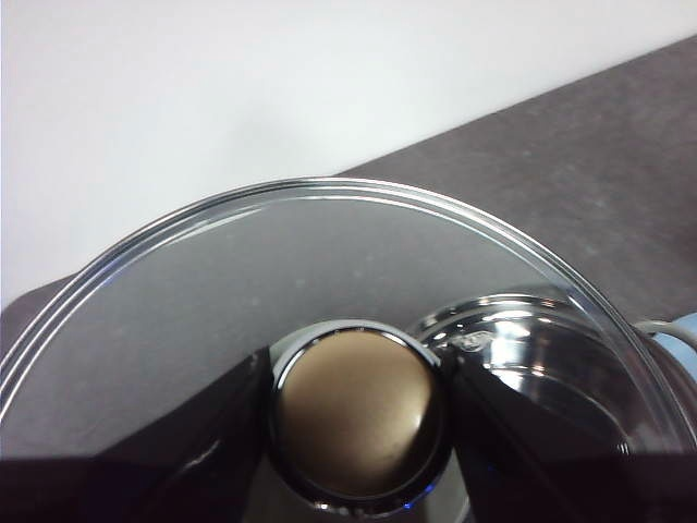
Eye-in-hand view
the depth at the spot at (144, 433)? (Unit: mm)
Roughly 87 mm
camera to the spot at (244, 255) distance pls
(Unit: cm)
Roughly 19.1 cm
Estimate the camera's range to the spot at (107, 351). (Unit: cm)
Roughly 17.5 cm
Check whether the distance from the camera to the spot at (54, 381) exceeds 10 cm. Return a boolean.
True
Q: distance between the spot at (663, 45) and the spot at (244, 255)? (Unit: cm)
Roughly 101.2 cm
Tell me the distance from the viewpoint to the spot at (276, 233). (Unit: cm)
Roughly 19.3 cm
